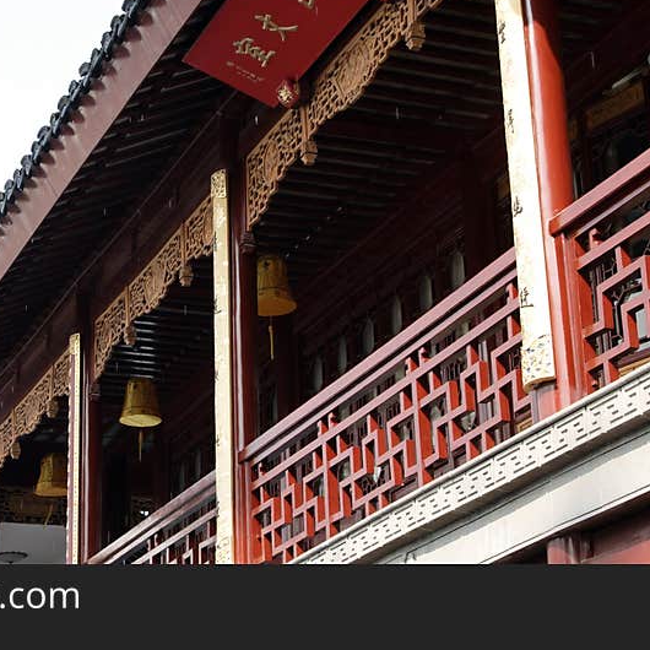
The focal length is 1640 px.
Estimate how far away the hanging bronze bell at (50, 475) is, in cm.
1418.8
